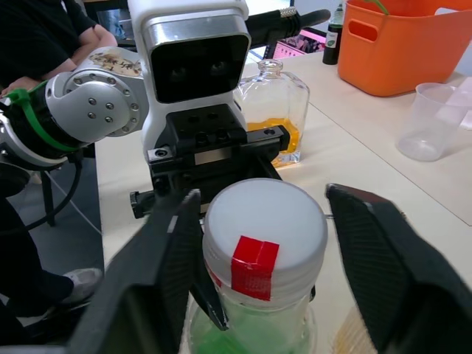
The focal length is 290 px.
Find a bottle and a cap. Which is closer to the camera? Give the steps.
Bottle: pixel (335, 26), depth ≈ 65.0 cm
Cap: pixel (266, 236), depth ≈ 8.0 cm
Compare the depths: 8.0 < 65.0
Closer to the camera: cap
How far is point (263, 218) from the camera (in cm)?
8.7
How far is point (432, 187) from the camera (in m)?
0.381
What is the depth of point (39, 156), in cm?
23.2
